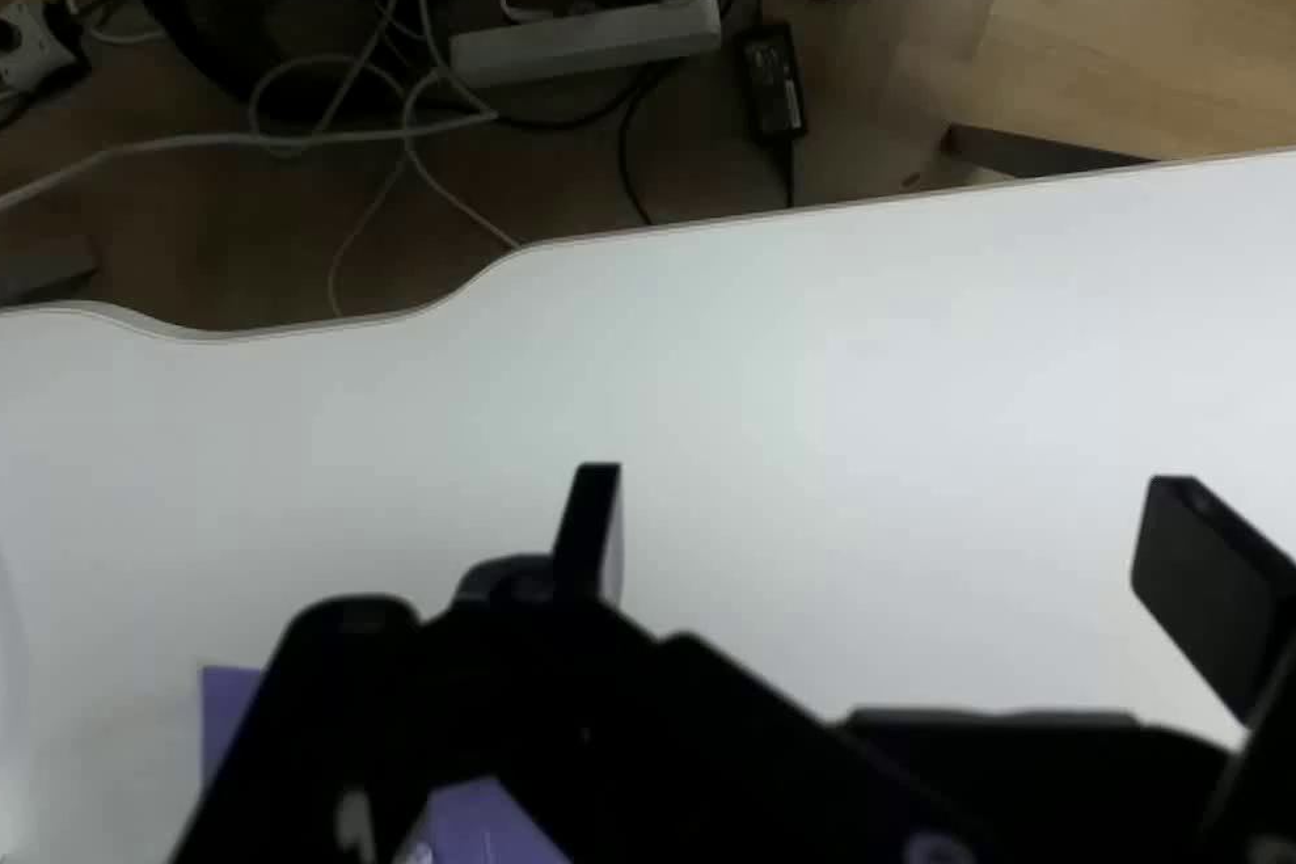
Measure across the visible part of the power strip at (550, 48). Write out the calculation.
Actual size ≈ 36.1 cm
Edge pixels: (451, 64), (720, 21)
Apparent size = √((720 - 451)² + (64 - 21)²) = 272 px
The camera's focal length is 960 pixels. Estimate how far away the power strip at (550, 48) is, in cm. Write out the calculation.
Distance = focal length × actual size / apparent size = 960 × 36.1 / 272 = 127.4 cm
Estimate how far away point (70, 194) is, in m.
1.406
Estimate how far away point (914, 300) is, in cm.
53.7
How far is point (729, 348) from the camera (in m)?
0.543
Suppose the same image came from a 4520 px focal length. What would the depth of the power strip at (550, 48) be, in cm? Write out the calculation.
Distance = focal length × actual size / apparent size = 4520 × 36.1 / 272 = 599.9 cm
